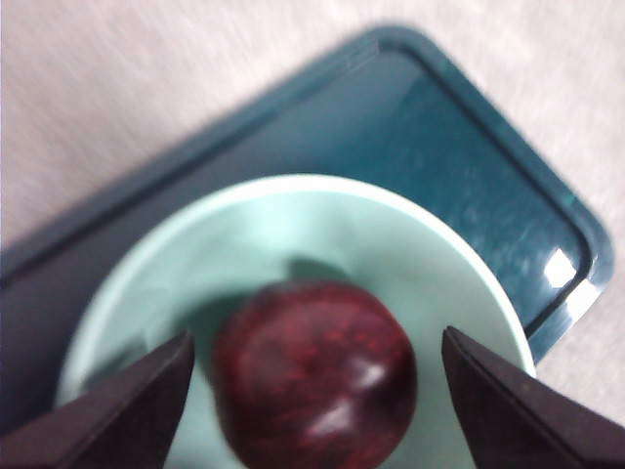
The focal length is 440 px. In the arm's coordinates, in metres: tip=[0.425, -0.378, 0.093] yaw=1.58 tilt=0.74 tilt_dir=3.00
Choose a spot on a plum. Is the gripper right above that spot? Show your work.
Plum: at (315, 376)
Spot straight below the gripper: (323, 341)
Offset right in the image: about -0.003 m
Offset up in the image: about -0.009 m
Image right, in the arm's axes = (cos(yaw), sin(yaw)) = (cos(1.58), sin(1.58)) = (-0.009, 1.000)
Image up, in the arm's axes = (-sin(yaw), cos(yaw)) = (-1.000, -0.009)
Move = offset right * image right + offset up * image up = -0.003 * (-0.009, 1.000) + (-0.009) * (-1.000, -0.009) = (0.009, -0.003) m
Goal = tip + move = (0.425, -0.378) + (0.009, -0.003) = (0.434, -0.381) m
Length of the move = sqrt(0.009^2 + (-0.003)^2) = 0.009 m
Lined up (within 0.02 m)? 0.009 < 0.02, so yes
